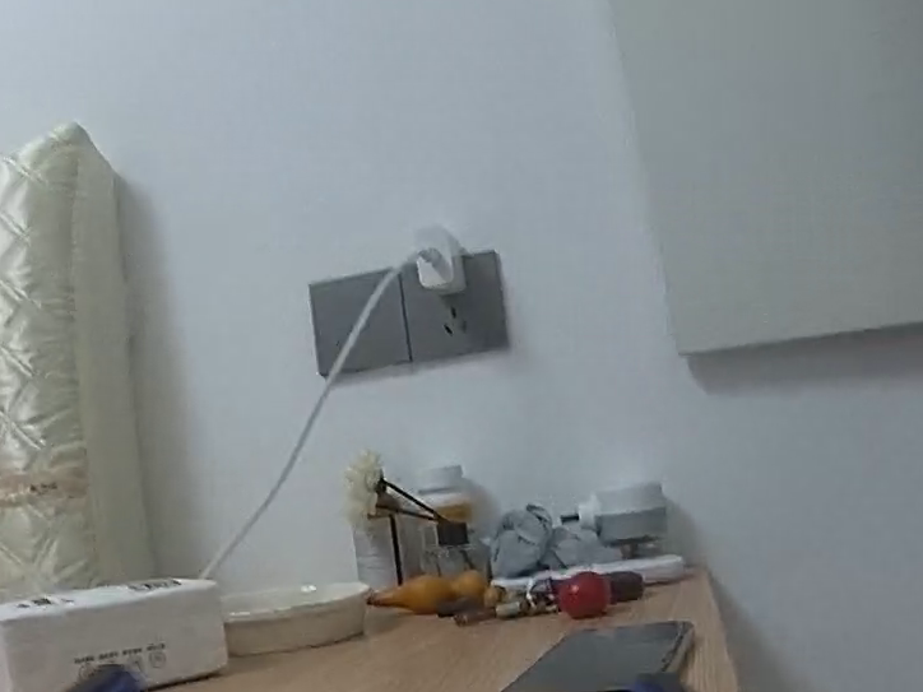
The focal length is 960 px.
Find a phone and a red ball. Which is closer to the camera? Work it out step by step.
Phone: pixel (587, 673), depth ≈ 40.7 cm
Red ball: pixel (580, 593), depth ≈ 59.5 cm
Compare the depths: 40.7 < 59.5
Closer: phone
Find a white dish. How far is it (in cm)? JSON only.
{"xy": [290, 616], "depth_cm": 61.5}
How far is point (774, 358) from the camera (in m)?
0.751
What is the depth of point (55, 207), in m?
0.848
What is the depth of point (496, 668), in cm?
48.6
